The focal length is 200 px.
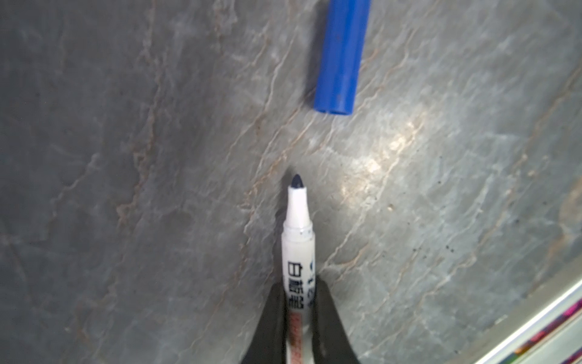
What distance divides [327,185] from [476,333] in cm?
11.1

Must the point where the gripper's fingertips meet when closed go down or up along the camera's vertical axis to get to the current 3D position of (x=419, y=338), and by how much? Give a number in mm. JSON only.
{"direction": "down", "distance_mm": 27}

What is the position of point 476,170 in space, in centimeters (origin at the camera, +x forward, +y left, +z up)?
(8.6, -7.6, 0.3)

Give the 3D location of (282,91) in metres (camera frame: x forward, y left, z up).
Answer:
(0.077, 0.005, 0.031)

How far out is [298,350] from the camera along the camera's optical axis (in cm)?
6.1

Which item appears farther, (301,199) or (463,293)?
(463,293)

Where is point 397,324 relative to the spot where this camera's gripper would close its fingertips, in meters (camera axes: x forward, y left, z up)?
(0.009, -0.053, -0.018)

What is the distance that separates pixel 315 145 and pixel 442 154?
0.173 ft

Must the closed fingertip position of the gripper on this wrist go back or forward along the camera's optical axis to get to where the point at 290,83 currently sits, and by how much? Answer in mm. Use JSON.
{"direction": "back", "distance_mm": 18}

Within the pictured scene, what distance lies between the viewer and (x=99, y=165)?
3.24 inches

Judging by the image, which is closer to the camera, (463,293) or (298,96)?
(298,96)

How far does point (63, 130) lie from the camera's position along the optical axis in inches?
3.11

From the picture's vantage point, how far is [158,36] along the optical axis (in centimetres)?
7.2

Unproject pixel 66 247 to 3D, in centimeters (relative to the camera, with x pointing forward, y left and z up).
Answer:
(9.0, 10.1, -2.8)

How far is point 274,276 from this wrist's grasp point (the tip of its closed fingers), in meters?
0.01

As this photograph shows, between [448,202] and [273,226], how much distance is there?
0.08 meters

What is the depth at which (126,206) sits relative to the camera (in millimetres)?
86

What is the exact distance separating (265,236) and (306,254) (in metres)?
0.02

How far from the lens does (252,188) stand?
0.09 meters

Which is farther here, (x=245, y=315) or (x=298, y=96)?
(x=245, y=315)

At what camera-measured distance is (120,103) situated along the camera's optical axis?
7.7 cm

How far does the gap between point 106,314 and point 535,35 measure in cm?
21.2

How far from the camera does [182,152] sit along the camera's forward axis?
82mm

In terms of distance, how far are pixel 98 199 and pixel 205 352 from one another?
0.281 feet

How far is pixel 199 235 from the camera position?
9.0cm
